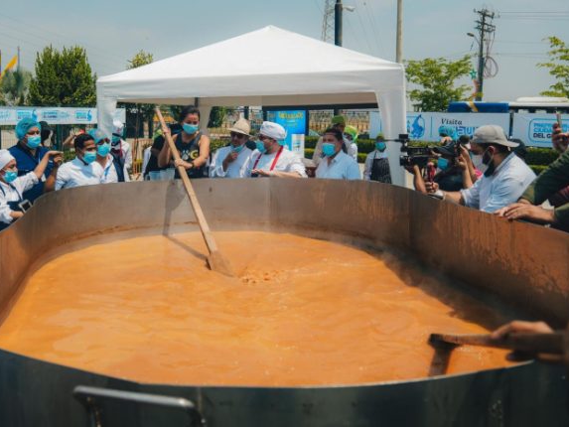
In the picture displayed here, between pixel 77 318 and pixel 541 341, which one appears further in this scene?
pixel 77 318

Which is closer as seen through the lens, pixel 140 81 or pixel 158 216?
pixel 158 216

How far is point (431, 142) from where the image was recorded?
21278 mm

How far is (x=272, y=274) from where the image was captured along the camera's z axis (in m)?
4.54

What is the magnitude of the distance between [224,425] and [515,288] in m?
2.46

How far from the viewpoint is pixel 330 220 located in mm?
5745

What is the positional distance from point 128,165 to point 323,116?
21.4 metres

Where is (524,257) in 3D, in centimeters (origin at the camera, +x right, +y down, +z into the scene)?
(128, 24, 341)

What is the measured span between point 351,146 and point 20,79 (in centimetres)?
4135

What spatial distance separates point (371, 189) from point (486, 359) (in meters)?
2.56

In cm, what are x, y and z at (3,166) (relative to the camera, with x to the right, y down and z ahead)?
(-216, -36, 467)

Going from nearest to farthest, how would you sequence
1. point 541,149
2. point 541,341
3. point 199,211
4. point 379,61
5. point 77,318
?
point 541,341, point 77,318, point 199,211, point 379,61, point 541,149

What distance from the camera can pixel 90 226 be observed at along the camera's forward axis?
17.5ft

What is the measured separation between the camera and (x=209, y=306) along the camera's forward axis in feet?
12.2

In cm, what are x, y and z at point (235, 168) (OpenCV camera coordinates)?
(-52, -49, 667)

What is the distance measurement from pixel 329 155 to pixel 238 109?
32504mm

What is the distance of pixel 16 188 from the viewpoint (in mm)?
4833

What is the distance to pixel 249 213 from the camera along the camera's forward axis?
612 centimetres

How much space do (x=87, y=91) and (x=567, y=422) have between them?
37036mm

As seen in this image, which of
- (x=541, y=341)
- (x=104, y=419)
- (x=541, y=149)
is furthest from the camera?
(x=541, y=149)

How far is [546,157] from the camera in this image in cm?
1873

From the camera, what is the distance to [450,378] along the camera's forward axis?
5.20 feet

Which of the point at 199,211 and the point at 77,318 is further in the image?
the point at 199,211
